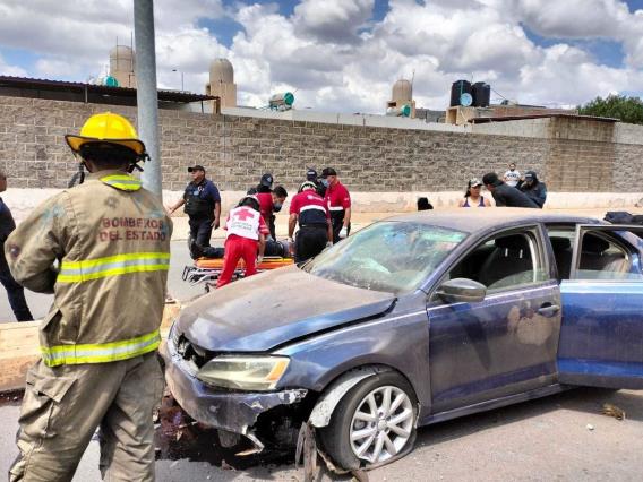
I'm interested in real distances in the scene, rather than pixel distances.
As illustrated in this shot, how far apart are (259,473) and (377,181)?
47.9 ft

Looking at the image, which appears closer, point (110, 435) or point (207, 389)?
point (110, 435)

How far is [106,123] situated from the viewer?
224 centimetres

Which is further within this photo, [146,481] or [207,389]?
[207,389]

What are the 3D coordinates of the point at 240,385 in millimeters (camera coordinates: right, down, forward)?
(-430, 767, 2917)

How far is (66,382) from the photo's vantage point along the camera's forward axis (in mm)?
2147

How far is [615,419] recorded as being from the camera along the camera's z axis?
12.8ft

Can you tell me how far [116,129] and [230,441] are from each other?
5.95 ft

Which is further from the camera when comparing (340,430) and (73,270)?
(340,430)

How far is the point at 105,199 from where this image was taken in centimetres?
217

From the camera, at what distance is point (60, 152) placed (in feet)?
40.4

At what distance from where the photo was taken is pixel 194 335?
3.24 m

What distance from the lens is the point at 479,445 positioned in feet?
11.3

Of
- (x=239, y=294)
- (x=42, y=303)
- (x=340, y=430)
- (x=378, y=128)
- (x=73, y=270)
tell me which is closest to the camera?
(x=73, y=270)

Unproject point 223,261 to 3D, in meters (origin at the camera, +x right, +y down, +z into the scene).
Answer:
(-1.24, 0.26, 6.94)

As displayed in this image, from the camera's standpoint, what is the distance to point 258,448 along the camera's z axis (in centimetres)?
301

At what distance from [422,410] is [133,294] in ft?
6.18

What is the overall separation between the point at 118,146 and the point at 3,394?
110 inches

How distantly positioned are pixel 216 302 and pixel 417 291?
130 cm

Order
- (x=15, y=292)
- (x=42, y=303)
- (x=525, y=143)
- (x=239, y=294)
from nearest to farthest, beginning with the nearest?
(x=239, y=294) → (x=15, y=292) → (x=42, y=303) → (x=525, y=143)

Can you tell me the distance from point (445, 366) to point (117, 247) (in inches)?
80.8

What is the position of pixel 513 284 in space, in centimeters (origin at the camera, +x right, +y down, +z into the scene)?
(131, 30, 374)

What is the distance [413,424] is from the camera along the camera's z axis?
3.25 metres
